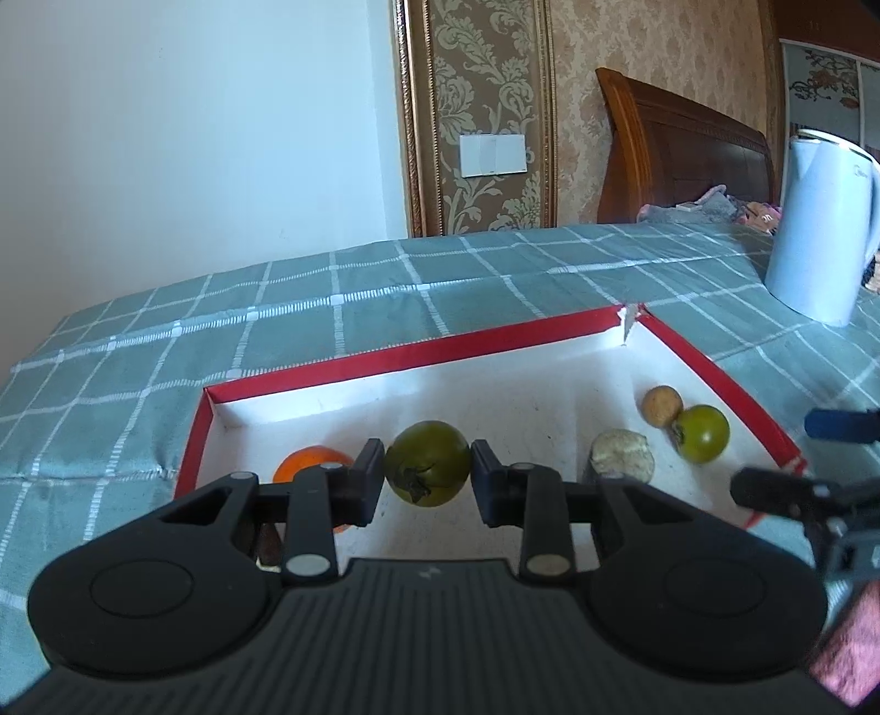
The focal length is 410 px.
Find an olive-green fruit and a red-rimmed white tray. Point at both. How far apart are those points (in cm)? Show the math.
Olive-green fruit: at (428, 462), depth ~ 13.5 cm
Red-rimmed white tray: at (385, 361), depth ~ 26.0 cm
Gap across the image ~ 4.1 cm
Depth gap = 26.0 - 13.5 = 12.5 cm
Distance = sqrt(gap across the image**2 + depth gap**2) = sqrt(4.1**2 + 12.5**2) = 13.2 cm
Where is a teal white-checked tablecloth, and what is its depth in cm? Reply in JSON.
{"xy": [275, 325], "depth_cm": 37.3}
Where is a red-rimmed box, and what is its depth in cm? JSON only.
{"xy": [418, 355], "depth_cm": 26.4}
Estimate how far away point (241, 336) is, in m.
0.36
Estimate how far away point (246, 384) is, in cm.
24.0
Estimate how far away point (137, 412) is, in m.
0.26
